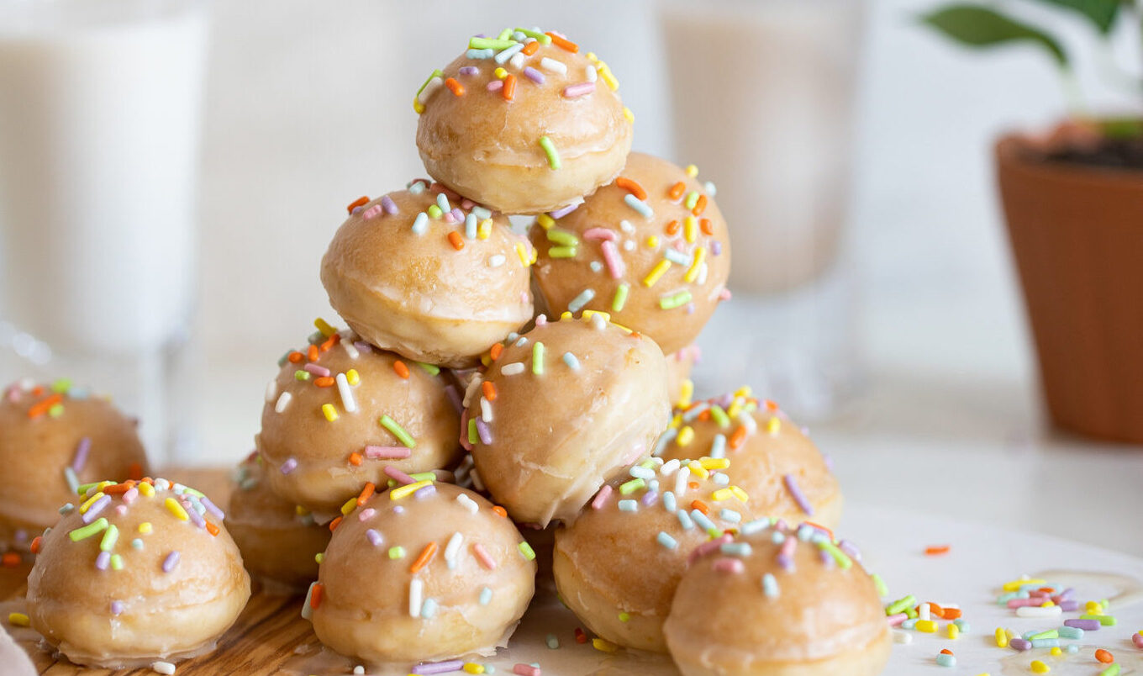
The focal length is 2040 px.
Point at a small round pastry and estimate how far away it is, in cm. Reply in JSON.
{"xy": [422, 577], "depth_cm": 34.9}
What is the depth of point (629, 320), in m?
0.382
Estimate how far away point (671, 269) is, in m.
0.381
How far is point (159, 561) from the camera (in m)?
0.351
